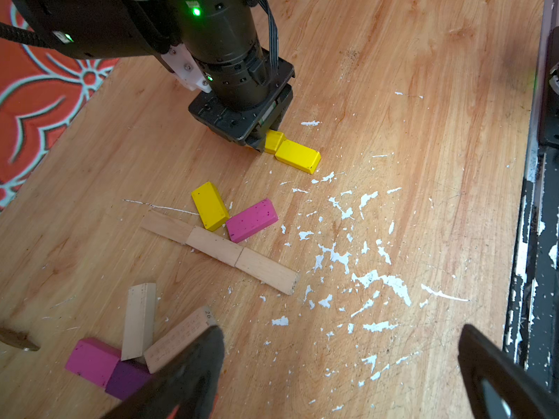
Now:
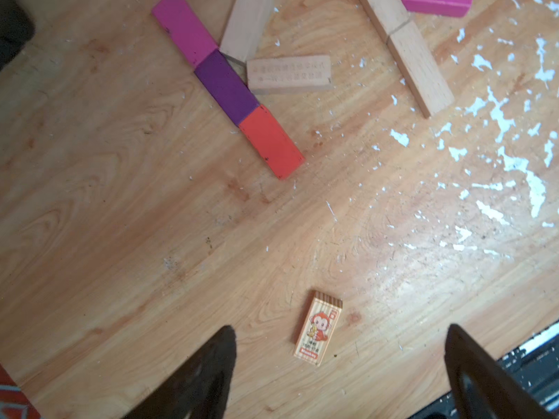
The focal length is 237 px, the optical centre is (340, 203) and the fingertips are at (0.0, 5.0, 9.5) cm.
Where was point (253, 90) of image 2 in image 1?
[153, 371]
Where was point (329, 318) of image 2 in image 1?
out of view
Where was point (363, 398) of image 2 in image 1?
out of view
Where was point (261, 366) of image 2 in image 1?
out of view
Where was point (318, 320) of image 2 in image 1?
out of view
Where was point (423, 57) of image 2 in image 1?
[262, 263]
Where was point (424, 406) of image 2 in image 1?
out of view
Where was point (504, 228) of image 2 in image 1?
[396, 331]
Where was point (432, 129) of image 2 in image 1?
[299, 298]
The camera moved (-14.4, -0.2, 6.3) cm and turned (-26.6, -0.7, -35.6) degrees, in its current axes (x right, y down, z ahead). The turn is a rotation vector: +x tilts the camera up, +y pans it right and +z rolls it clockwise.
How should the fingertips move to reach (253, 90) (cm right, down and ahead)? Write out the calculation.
In image 1: (153, 371)
Lens distortion: small
Without the rotation = (153, 371) rotated by (26.6, 0.7, 35.6) degrees = (147, 127)
Shift in x = 147 - 253 = -106 px
Pixels from centre = 147 - 340 = -193 px
Depth = (focal length × move right - pixels from centre × move ahead) / shift = (237 × (-14.4) - (-193) × 6.3) / (-106) = (-3412.8 - (-1215.9)) / (-106) = -2196.9 / (-106) = 20.7 cm
Right of the camera ≈ -7.7 cm
Down from the camera ≈ -9.3 cm
Offset = (right, down, depth) - fingertips = (-7.7, -9.3, 20.7) - (0.0, 5.0, 9.5) = (-7.7, -14.3, 11.2) cm
Between the fingers? no
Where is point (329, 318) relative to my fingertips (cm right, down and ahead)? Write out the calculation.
In image 1: out of view, so can't triangulate
Depth by eye ≈ 22.5 cm
Right of the camera ≈ -1.0 cm
Down from the camera ≈ 10.3 cm
Offset = (right, down, depth) - fingertips = (-1.0, 10.3, 22.5) - (0.0, 5.0, 9.5) = (-1.0, 5.3, 13.0) cm
Between the fingers? no
